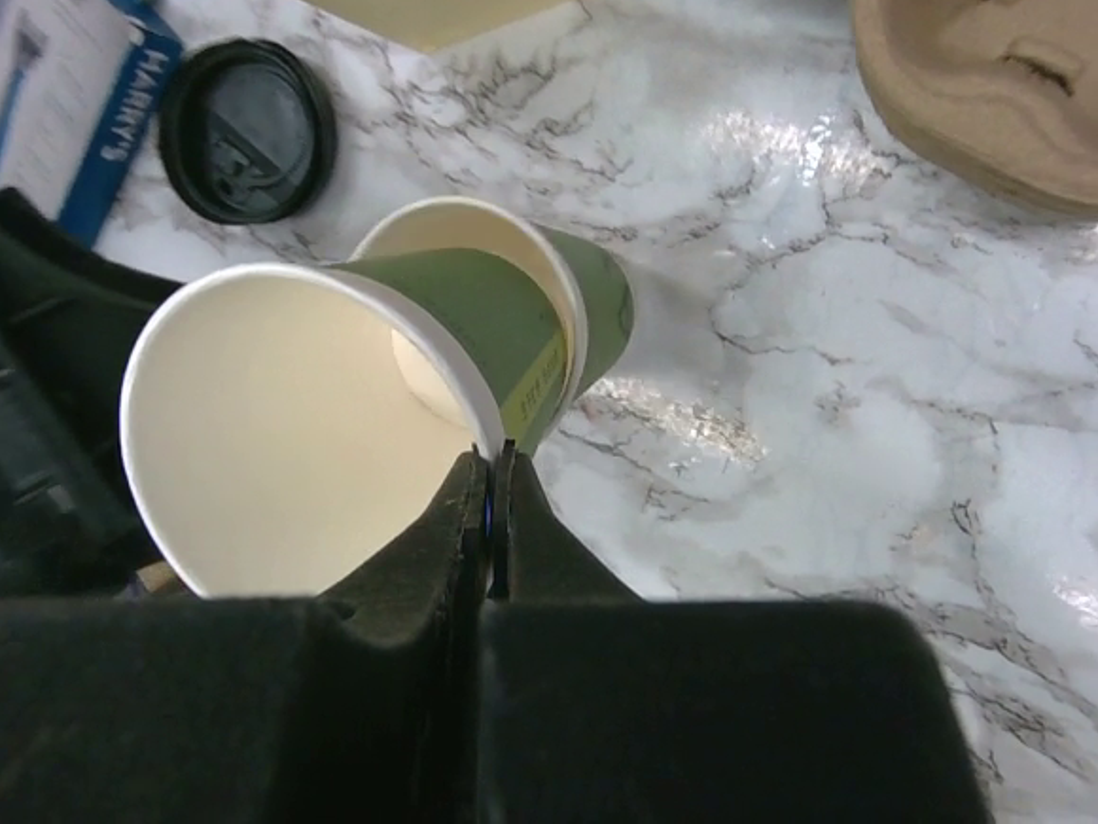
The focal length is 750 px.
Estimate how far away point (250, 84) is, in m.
0.385
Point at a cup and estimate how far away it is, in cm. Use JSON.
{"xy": [301, 406], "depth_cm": 19.5}
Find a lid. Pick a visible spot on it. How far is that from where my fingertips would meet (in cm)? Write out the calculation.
Where the fingertips would meet: at (497, 472), depth ≈ 14.9 cm
Lid: at (247, 112), depth ≈ 38.7 cm
Ahead = object depth - fingertip depth = 38.7 - 14.9 = 23.8 cm
Right of the fingertips ≈ -14.1 cm
Down from the fingertips ≈ -15.6 cm
Distance = √(ahead² + right² + down²) = √(23.8² + (-14.1)² + (-15.6)²) = 31.8 cm
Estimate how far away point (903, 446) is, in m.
0.284
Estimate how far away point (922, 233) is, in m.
0.272
